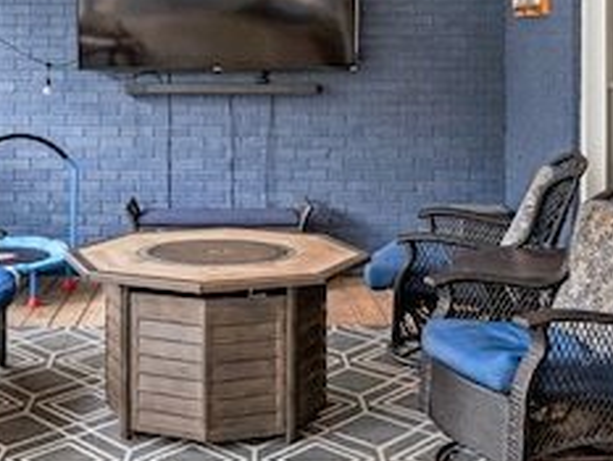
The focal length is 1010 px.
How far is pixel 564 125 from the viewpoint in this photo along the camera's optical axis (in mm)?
5552

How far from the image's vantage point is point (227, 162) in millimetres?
6580

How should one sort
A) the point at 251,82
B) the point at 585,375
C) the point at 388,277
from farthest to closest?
1. the point at 251,82
2. the point at 388,277
3. the point at 585,375

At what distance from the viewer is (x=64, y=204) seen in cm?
659

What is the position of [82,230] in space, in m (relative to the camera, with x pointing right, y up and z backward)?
(-1.47, 0.01, -6.60)

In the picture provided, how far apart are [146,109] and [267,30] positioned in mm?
968

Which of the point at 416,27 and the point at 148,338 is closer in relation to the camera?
the point at 148,338

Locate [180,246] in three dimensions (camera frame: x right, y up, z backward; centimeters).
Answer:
(-54, -6, -429)

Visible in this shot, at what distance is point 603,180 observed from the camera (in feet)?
17.4

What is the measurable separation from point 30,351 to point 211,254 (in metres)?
1.45

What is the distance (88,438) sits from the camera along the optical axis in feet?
13.1

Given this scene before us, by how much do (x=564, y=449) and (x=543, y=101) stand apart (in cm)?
290

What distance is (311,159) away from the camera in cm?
662

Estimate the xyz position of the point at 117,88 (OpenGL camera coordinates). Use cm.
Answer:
(-124, 93, -650)

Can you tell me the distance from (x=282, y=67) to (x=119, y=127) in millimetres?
1157

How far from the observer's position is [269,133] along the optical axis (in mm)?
6576

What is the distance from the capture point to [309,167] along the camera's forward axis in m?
6.63

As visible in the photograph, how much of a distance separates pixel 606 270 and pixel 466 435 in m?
0.77

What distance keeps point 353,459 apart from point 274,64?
3.11 metres

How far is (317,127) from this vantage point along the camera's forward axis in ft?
21.6

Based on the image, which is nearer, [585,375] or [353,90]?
[585,375]

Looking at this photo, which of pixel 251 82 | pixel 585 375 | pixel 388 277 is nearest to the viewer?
pixel 585 375

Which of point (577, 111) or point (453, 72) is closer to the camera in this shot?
point (577, 111)
